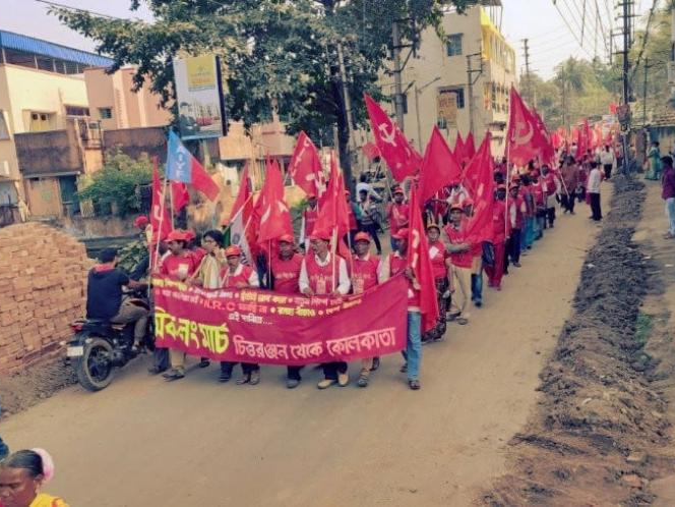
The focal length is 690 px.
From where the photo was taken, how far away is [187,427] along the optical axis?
7.09 meters

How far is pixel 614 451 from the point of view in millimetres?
5683

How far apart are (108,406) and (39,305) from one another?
2147mm

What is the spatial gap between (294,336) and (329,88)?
1615cm

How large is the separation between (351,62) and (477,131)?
24.6 meters

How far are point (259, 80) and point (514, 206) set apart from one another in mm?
9381

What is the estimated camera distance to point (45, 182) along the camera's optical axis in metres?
31.4

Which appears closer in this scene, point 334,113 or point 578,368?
point 578,368

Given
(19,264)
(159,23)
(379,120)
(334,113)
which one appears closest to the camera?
(19,264)

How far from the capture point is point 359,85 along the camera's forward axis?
22.3 metres

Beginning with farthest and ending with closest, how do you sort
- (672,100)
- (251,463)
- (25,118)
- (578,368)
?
(672,100), (25,118), (578,368), (251,463)

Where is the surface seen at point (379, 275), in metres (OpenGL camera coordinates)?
(0.49, -0.25, -7.94)

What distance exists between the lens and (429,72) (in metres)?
43.0

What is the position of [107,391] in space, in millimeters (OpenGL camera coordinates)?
(-2820, -1688, -8505)

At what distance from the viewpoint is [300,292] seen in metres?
8.30

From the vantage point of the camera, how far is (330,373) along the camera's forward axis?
318 inches

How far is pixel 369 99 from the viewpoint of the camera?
11772mm

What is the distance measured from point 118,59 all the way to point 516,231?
12763 millimetres

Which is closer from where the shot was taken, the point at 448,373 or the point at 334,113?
the point at 448,373

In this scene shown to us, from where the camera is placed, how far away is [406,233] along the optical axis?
828cm

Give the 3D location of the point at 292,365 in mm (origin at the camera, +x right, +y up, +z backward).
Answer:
(-531, -1322, -8116)

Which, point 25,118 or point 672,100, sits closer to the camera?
point 25,118

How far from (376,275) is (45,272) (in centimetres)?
465
